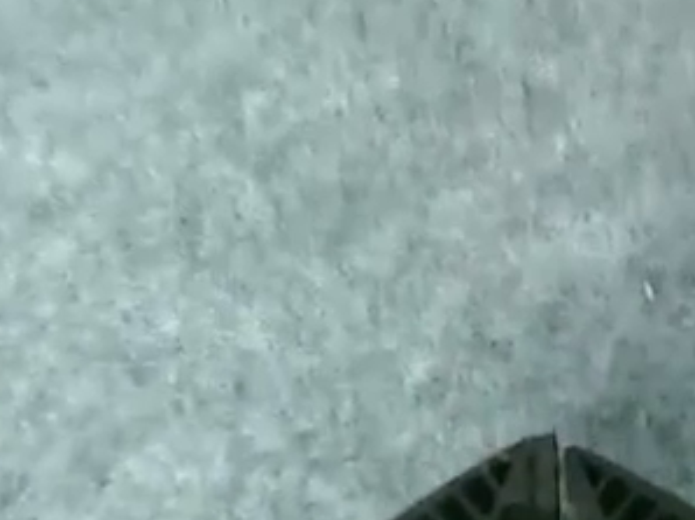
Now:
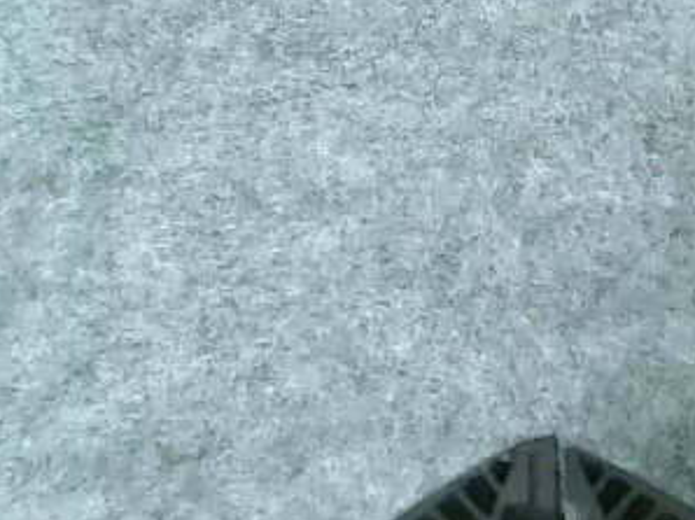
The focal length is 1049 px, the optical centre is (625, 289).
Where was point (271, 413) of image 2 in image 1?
[53, 437]
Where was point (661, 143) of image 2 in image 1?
[370, 24]
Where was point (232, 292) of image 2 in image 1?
out of view
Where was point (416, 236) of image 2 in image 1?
[145, 210]
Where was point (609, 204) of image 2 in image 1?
[334, 106]
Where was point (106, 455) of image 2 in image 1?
out of view
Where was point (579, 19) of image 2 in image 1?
out of view
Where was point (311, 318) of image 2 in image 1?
[64, 330]
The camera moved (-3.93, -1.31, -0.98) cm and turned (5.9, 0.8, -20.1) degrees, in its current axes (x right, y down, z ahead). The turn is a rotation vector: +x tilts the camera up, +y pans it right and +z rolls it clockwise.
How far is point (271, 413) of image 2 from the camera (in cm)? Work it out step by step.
Same point in image 1: (53, 437)
Lens distortion: small
With the camera's turn undone = (53, 437) rotated by (-5.9, -0.8, 20.1) degrees = (-7, 334)
Parallax in x = -7 - 271 = -278 px
Pixels from centre = -7 - 625 = -632 px
Depth = (focal length × move right - pixels from centre × move ahead) / parallax = (1049 × (-3.93) - (-632) × (-0.98)) / (-278) = (-4122.57 - 619.36) / (-278) = -4741.93 / (-278) = 17.1 cm
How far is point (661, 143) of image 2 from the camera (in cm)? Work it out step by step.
Same point in image 1: (370, 24)
Lens distortion: small
With the camera's turn undone = (370, 24) rotated by (-5.9, -0.8, 20.1) degrees = (447, 62)
Parallax in x = 447 - 661 = -214 px
Pixels from centre = 447 - 625 = -178 px
Depth = (focal length × move right - pixels from centre × move ahead) / parallax = (1049 × (-3.93) - (-178) × (-0.98)) / (-214) = (-4122.57 - 174.44) / (-214) = -4297.01 / (-214) = 20.1 cm
